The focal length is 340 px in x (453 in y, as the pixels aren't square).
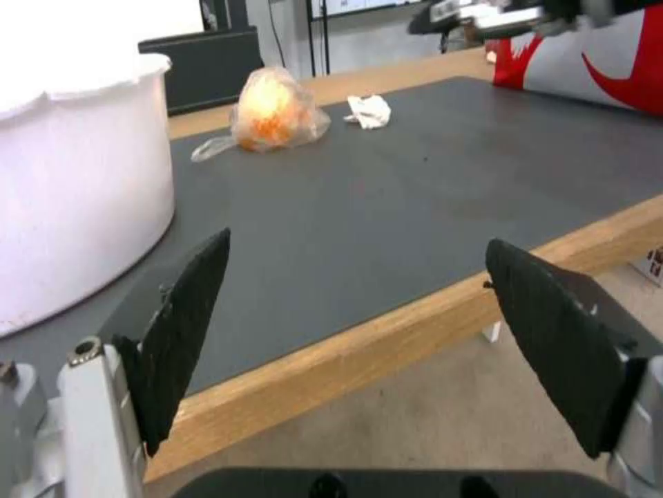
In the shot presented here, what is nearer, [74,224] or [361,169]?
[74,224]

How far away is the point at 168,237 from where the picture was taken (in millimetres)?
250

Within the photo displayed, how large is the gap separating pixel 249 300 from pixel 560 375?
0.484 feet

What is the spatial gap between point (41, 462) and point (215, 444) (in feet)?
0.309

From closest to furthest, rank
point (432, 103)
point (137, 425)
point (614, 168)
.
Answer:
point (137, 425) → point (614, 168) → point (432, 103)

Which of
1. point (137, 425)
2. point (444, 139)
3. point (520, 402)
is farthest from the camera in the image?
point (520, 402)

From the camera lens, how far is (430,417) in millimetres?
1037

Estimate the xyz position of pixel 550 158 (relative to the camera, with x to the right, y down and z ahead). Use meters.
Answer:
(0.198, -0.061, 0.297)

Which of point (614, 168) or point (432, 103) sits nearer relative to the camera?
point (614, 168)

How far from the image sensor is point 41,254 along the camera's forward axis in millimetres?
173

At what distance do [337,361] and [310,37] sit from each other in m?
2.861

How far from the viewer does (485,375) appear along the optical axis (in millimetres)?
1126

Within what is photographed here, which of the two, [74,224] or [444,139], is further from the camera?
[444,139]

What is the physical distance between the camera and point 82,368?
6.8 cm

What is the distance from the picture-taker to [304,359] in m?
0.158

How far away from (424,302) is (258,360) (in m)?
0.088

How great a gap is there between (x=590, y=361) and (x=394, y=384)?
112.6 centimetres

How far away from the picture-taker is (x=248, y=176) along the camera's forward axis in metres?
0.326

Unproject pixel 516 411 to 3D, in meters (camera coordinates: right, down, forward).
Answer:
(0.574, 0.374, 1.017)

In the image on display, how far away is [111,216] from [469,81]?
546mm

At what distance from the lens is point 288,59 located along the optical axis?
3001 millimetres

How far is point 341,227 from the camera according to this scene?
240mm

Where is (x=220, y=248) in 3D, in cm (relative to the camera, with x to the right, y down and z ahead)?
(-3.9, 0.0, 12.0)
